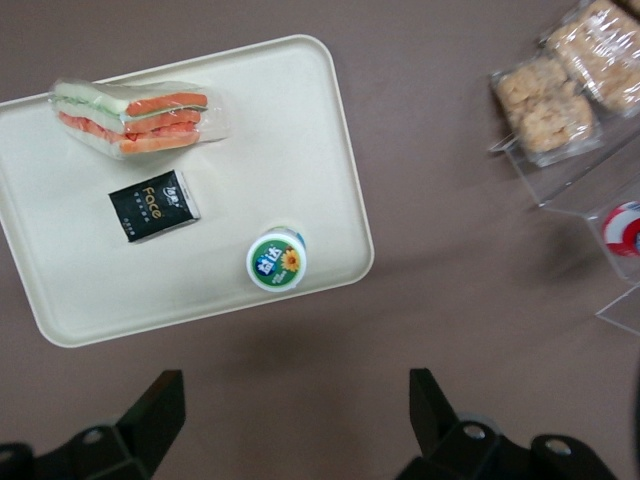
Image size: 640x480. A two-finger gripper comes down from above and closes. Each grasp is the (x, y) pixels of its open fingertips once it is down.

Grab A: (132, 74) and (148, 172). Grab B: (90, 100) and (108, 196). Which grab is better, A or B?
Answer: A

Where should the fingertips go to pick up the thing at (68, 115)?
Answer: [[121, 72], [124, 176]]

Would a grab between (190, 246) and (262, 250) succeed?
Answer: No

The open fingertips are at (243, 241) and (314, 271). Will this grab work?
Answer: Yes

